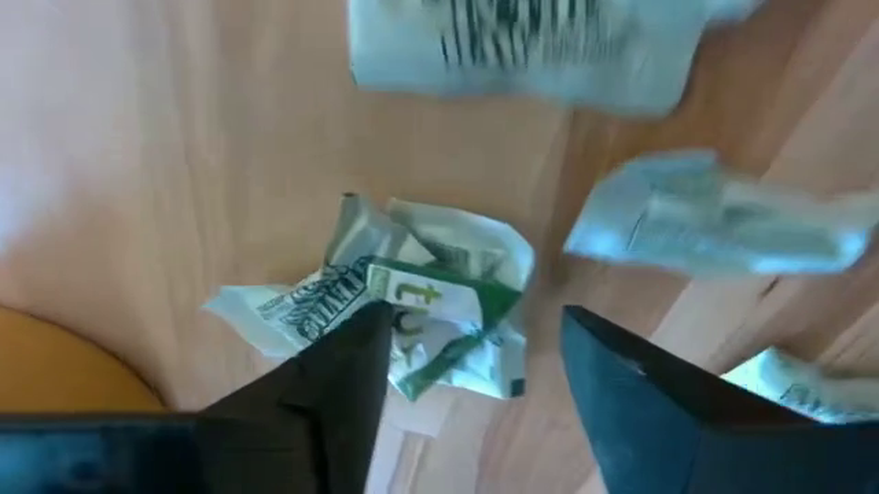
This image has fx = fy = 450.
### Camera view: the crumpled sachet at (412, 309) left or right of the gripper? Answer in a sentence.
With respect to the fingers, the crumpled sachet at (412, 309) is located on the left.

